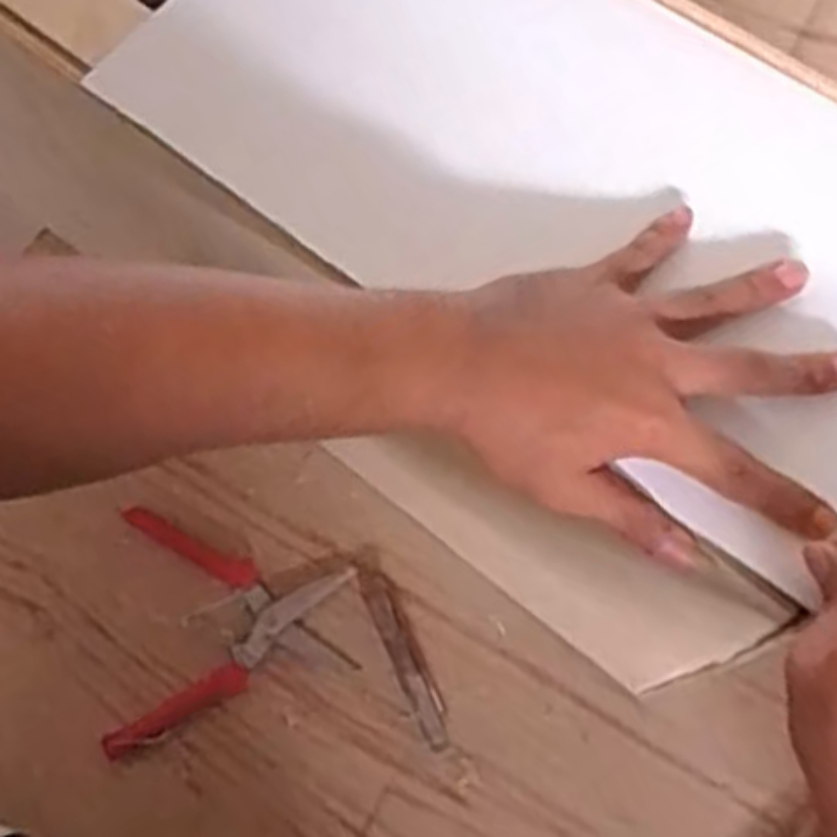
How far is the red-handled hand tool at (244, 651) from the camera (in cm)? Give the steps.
Edge pixels: (104, 753), (354, 566)
Actual span across the view ≈ 20.3 cm
Span in the image = sqrt((354 - 104)^2 + (753 - 566)^2) = 312 px
Focal length ≈ 1150 px
Distance = focal length * actual span / span in the image = 1150 * 20.3 / 312 = 74.8 cm
